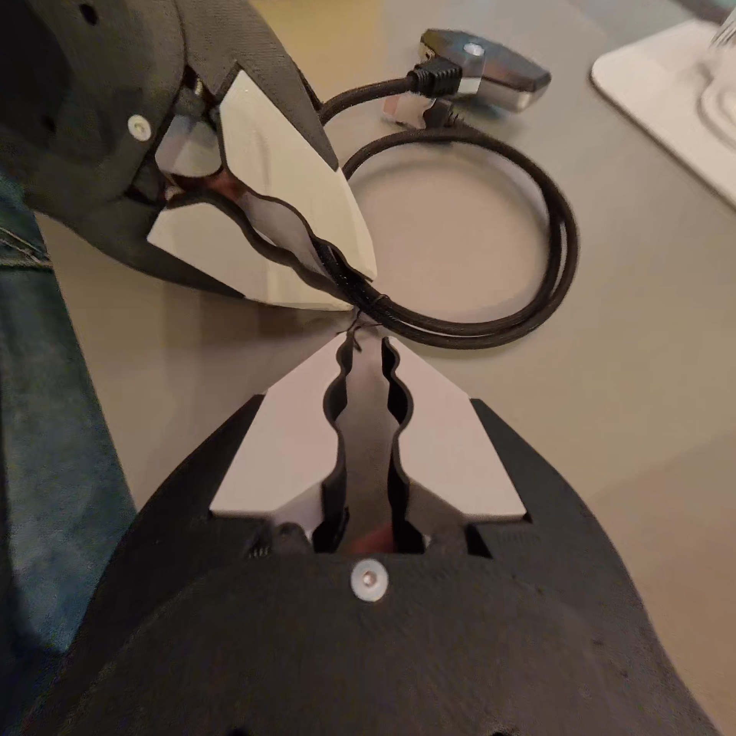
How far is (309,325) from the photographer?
169 millimetres

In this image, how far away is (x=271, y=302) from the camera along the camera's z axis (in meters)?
0.147

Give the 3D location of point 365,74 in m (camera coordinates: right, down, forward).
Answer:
(-0.002, -0.224, 0.236)

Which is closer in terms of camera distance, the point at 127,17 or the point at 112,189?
the point at 127,17

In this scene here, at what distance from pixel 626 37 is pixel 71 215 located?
0.449m

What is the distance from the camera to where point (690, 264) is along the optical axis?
20.1 cm

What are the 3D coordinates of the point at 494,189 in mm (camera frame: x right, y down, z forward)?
(86, -121, 210)

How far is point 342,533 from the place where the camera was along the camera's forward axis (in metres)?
0.138

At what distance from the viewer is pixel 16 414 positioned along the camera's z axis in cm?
16.4

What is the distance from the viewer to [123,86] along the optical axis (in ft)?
0.292

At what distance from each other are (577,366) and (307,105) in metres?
0.177

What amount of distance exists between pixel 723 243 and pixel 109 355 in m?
0.382

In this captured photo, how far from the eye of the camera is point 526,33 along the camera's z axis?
0.882 feet

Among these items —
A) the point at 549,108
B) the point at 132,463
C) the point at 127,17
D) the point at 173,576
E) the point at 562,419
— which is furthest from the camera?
the point at 549,108

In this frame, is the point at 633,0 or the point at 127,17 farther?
the point at 633,0

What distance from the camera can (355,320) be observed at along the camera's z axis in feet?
0.562

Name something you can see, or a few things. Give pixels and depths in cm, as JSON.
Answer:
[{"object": "switch", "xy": [490, 71], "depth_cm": 20.0}]

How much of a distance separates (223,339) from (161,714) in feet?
0.484
